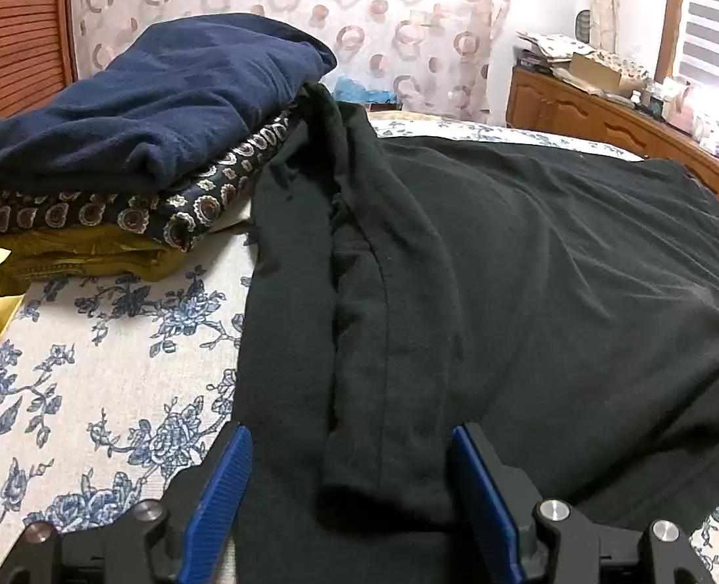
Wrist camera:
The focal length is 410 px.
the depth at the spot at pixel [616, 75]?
141.2 centimeters
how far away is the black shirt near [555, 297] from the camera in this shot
17.3 centimeters
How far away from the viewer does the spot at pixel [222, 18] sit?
31.6 centimeters
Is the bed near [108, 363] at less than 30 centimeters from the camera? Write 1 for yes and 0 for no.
1
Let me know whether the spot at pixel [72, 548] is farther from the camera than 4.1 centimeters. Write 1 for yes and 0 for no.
1
